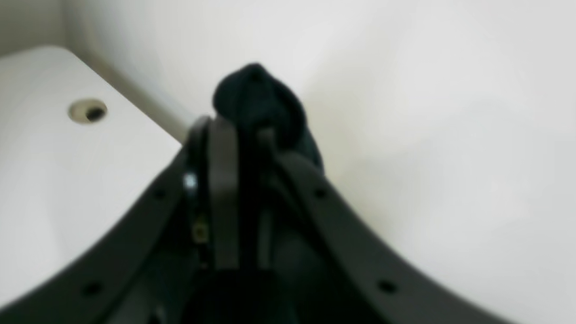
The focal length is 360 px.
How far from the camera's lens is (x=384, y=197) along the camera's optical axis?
558 millimetres

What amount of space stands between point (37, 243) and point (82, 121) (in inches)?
9.85

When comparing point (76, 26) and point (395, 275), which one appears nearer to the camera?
point (395, 275)

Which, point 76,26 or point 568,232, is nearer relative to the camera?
point 568,232

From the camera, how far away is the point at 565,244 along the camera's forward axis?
457 mm

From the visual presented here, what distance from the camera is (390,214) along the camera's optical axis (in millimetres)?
564

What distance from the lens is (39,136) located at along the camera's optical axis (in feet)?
1.856

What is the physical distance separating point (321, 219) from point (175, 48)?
67.4 centimetres

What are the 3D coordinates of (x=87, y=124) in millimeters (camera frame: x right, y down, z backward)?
(-367, -69, -615)

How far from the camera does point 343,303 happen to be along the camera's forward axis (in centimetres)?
6.6

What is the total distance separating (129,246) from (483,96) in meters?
0.452

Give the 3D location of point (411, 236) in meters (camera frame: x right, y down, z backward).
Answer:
(0.180, 0.110, -0.561)

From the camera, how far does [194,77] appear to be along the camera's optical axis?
67.3cm

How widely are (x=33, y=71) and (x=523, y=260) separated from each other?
0.879 meters

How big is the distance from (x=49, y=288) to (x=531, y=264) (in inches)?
22.05

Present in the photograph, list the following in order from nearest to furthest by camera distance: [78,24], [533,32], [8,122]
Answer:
[533,32] < [8,122] < [78,24]

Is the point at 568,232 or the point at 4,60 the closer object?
the point at 568,232

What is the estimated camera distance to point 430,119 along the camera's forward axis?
1.558ft

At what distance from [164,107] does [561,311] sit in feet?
2.397

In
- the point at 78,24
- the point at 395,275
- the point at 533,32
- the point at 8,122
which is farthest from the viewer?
the point at 78,24

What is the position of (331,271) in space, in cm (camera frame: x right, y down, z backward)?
(0.8, 2.0, -6.9)

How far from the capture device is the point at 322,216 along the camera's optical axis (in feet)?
0.256

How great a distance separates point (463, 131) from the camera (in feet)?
1.511
